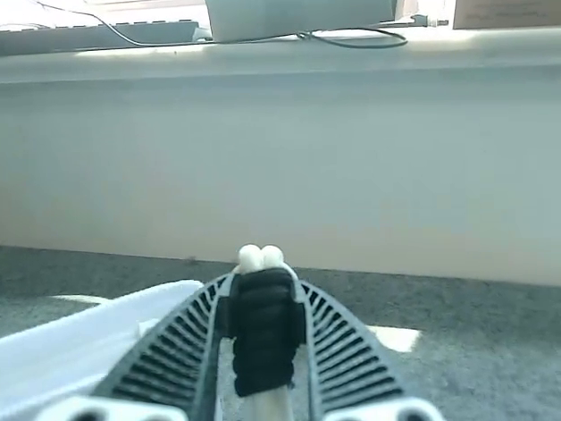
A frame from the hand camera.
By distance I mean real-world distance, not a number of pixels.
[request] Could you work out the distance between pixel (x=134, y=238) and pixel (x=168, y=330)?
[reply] Best guess: 46.6 cm.
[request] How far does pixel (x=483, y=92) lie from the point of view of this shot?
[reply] Depth: 39.0 cm.
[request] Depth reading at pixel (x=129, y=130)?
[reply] About 46.7 cm.
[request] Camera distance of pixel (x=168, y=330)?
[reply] 10.1 cm, roughly.
